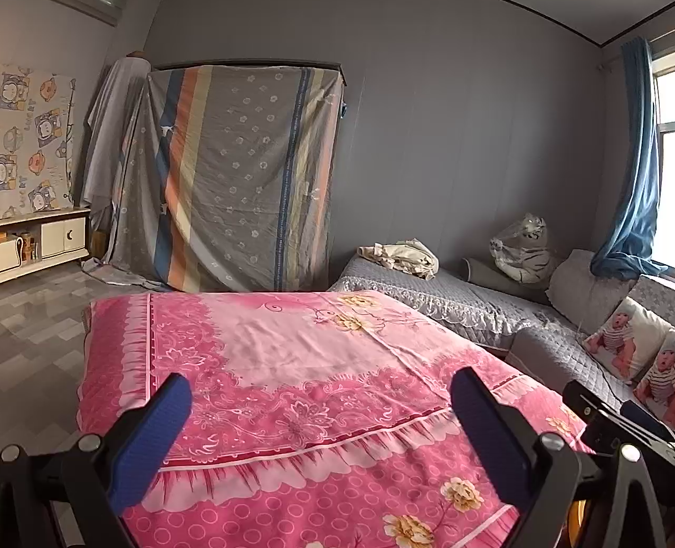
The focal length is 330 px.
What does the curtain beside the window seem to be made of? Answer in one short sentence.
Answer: It seems to be made of a smooth, slightly shiny fabric.
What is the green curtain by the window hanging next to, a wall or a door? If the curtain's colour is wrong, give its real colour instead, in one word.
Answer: Blue
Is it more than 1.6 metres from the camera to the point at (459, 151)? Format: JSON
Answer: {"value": true}
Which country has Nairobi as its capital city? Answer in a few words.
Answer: Kenya
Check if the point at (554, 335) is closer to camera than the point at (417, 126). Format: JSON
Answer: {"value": true}
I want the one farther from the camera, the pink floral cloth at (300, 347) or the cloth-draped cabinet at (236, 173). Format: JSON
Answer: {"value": "cloth-draped cabinet"}
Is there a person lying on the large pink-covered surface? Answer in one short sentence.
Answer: No, nobody is lying on it.
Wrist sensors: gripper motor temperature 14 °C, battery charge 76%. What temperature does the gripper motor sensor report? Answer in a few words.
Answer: 14 °C
